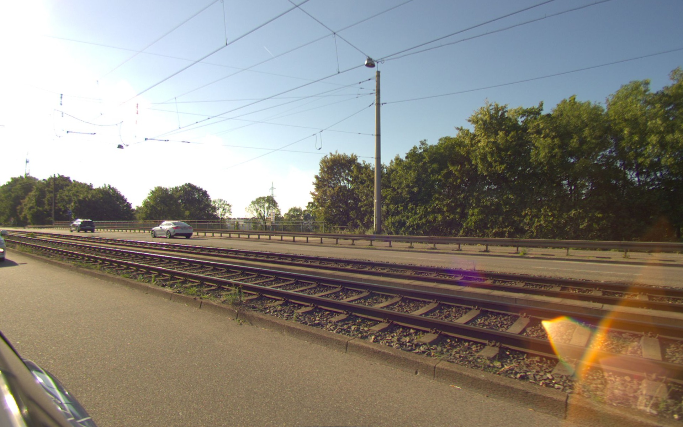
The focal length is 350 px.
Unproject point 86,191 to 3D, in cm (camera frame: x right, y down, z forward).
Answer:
(-5584, -449, 7932)

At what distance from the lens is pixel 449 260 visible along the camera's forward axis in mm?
14829

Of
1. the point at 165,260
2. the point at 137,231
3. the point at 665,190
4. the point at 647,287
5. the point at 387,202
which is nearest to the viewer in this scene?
the point at 647,287

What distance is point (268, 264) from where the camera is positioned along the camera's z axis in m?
10.9

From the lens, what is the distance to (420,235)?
2332 cm

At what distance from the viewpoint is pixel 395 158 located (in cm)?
3045

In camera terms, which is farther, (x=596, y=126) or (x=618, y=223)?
(x=596, y=126)

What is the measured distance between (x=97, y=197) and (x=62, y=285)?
82.0 metres

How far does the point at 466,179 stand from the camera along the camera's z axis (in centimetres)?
2184

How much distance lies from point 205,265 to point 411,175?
55.6 ft

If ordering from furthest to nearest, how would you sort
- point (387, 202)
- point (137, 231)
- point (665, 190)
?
point (137, 231) > point (387, 202) > point (665, 190)

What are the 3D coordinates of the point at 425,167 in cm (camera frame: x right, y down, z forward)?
(599, -296, 2392)

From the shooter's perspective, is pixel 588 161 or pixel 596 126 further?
pixel 596 126

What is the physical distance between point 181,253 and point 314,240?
14.7 metres

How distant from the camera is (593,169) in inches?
729

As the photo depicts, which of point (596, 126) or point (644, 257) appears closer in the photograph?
point (644, 257)

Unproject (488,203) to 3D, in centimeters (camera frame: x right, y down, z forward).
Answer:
(901, -54, 2103)

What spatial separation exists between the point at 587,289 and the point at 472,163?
15.6 metres

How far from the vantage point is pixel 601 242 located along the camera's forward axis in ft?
57.4

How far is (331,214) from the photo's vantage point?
102 feet

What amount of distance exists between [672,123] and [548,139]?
5.76 metres

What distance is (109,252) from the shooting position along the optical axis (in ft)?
50.1

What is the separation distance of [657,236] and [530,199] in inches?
222
